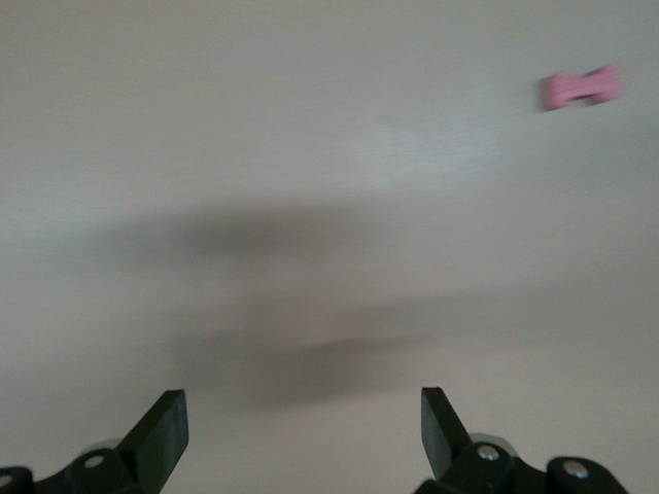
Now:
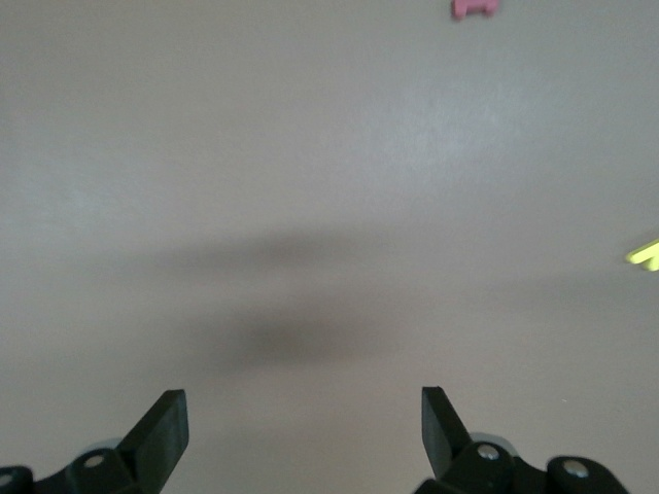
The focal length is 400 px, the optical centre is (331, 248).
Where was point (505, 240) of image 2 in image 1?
[641, 418]
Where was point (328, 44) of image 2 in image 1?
[387, 163]
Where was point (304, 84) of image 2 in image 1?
[352, 221]
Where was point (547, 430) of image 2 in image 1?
out of view
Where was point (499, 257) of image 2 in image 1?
[635, 441]
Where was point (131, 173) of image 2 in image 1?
[103, 351]
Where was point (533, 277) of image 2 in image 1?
out of view
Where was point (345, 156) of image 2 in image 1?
[415, 318]
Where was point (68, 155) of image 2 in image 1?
[6, 331]
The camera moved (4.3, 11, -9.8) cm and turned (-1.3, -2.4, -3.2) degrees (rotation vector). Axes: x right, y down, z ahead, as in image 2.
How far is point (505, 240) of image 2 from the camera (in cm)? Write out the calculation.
In image 1: (641, 418)
Lens distortion: small
Corrected for the turn = (641, 418) rotated by (1.3, 2.4, 3.2) degrees = (655, 431)
Disparity in y = 431 - 240 = 191 px
Pixels from centre = 431 - 248 = 183 px
Depth = (focal length * move down - pixels from centre * move ahead) / disparity = (400 * 11 - 183 * (-9.8)) / 191 = (4400 - (-1793.4)) / 191 = 6193.4 / 191 = 32.4 cm
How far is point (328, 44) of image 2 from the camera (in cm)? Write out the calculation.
In image 1: (387, 163)
Lens distortion: small
Corrected for the turn = (387, 163) rotated by (1.3, 2.4, 3.2) degrees = (409, 157)
Disparity in y = 157 - 44 = 113 px
Pixels from centre = 157 - 248 = -91 px
Depth = (focal length * move down - pixels from centre * move ahead) / disparity = (400 * 11 - (-91) * (-9.8)) / 113 = (4400 - 891.8) / 113 = 3508.2 / 113 = 31.0 cm
